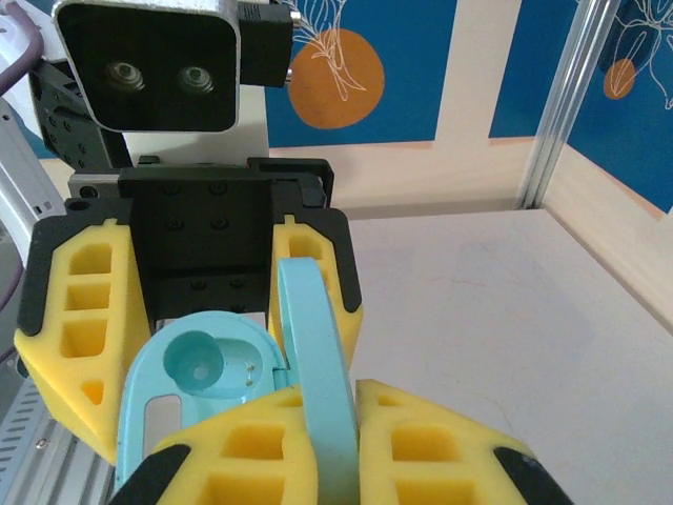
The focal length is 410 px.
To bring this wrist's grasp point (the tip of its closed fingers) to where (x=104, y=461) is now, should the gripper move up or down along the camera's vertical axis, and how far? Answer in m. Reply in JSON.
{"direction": "down", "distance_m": 0.183}

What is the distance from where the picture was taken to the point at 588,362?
535mm

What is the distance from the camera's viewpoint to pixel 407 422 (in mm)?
71

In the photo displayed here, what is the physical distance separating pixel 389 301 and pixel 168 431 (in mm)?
538

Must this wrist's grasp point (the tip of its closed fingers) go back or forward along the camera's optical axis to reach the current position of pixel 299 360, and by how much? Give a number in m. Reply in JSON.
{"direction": "back", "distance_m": 0.022}

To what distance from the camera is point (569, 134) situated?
771 millimetres

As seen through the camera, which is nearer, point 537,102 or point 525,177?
point 537,102

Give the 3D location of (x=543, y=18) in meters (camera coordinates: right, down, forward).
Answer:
(0.340, -0.381, 0.667)

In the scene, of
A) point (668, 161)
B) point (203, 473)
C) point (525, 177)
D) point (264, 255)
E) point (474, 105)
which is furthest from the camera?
point (525, 177)

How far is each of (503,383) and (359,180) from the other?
453 millimetres

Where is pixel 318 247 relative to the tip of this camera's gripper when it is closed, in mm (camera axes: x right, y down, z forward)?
(-7, -35, 44)

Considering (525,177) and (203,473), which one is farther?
(525,177)

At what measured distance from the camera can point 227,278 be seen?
165mm

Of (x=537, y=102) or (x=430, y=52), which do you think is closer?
(x=430, y=52)

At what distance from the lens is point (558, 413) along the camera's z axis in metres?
0.476

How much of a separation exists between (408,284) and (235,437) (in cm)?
59.4

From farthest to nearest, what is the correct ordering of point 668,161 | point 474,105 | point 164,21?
point 474,105
point 668,161
point 164,21

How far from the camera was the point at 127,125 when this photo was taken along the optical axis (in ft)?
0.416

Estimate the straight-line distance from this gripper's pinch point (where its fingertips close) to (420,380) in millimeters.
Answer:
446

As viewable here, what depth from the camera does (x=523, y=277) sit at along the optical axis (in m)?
0.666

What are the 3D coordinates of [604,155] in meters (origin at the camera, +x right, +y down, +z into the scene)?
(0.457, -0.165, 0.693)

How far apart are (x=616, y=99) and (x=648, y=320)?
352 mm

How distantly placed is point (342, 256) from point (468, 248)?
634 mm

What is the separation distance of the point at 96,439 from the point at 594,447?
0.514 metres

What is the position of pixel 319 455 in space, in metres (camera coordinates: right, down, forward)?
(-0.002, 0.031, 0.063)

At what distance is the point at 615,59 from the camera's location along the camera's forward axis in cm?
65.7

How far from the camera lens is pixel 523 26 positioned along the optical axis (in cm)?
67.1
